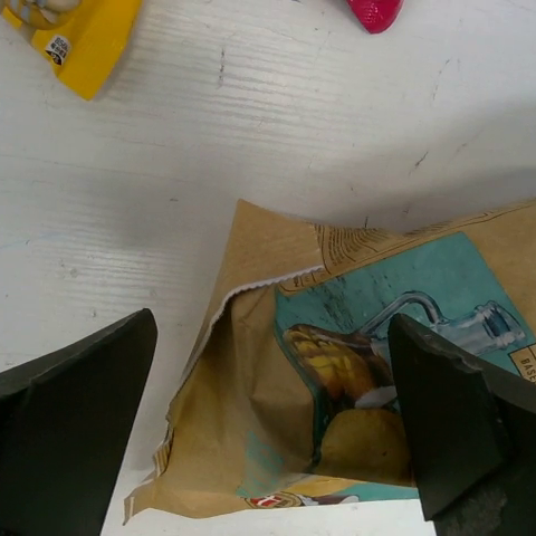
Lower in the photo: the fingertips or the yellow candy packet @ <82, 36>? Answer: The fingertips
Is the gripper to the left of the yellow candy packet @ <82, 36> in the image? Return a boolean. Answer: False
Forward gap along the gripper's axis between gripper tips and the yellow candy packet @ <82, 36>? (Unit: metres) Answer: 0.083
